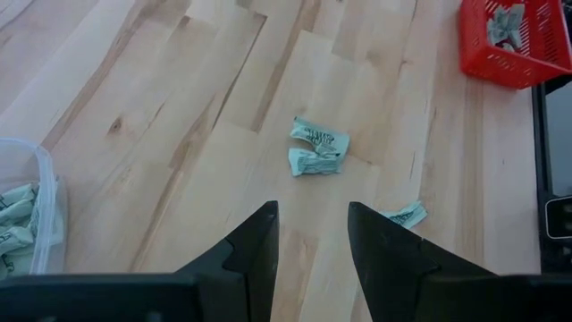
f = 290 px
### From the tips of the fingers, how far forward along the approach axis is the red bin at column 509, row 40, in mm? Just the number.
331

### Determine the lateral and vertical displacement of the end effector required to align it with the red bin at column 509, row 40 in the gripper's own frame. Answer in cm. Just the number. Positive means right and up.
[29.2, 8.0]

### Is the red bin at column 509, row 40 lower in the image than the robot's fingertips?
no

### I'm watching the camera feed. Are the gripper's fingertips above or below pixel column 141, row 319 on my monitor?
above

